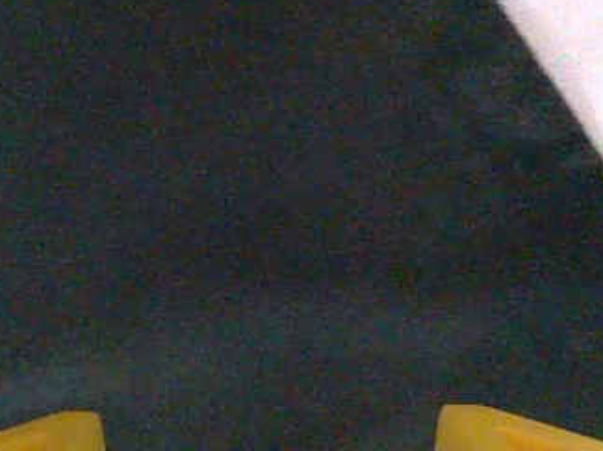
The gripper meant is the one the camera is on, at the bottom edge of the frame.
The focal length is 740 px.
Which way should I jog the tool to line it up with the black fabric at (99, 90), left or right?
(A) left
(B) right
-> A
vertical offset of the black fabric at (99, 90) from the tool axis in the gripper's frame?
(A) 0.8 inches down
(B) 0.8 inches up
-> B
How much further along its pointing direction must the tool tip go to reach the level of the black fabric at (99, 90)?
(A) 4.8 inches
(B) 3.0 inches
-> B
